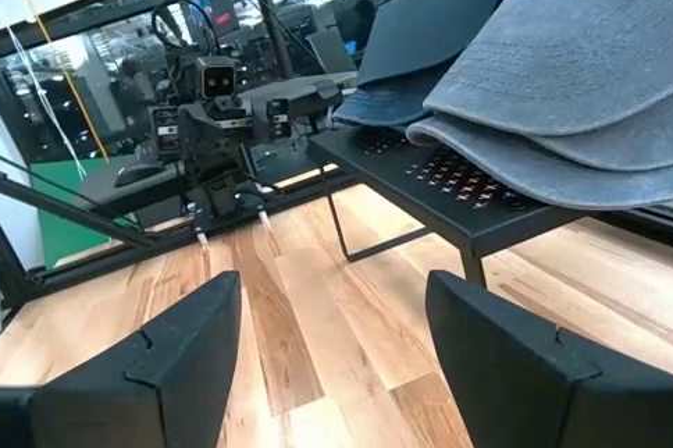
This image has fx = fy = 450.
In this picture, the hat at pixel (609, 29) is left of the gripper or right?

Right

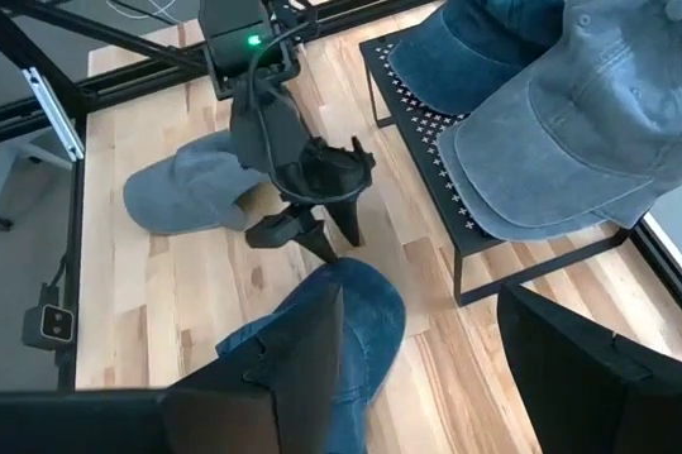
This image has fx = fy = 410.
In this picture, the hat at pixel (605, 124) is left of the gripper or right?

Right

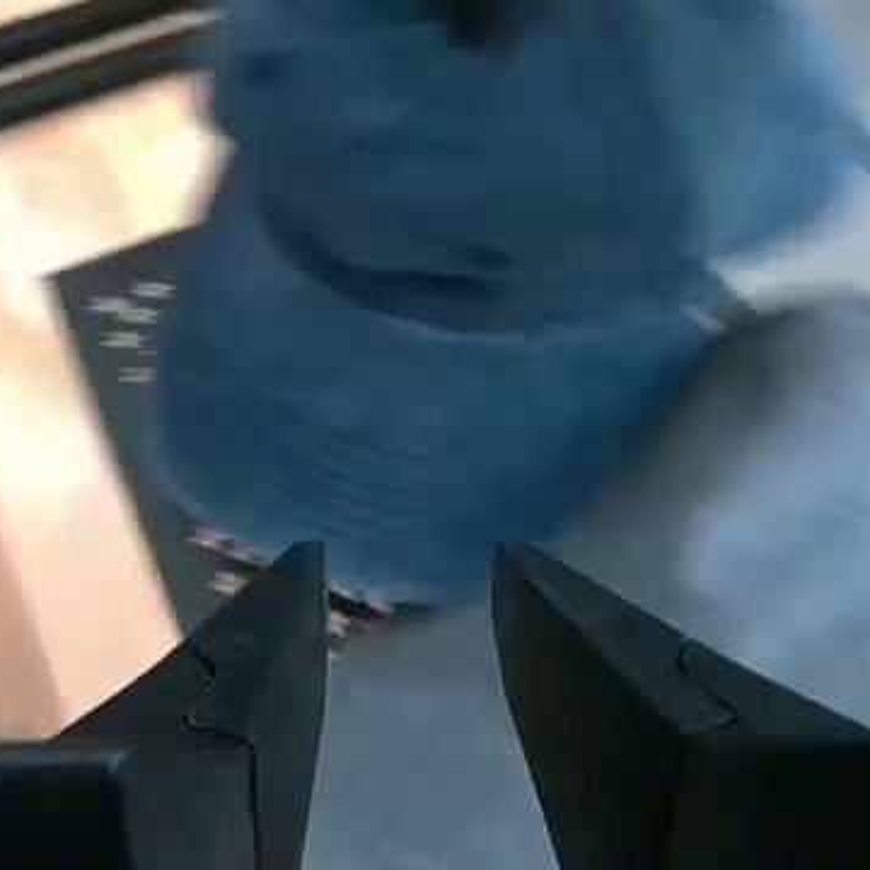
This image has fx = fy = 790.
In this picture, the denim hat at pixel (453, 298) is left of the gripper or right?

Right

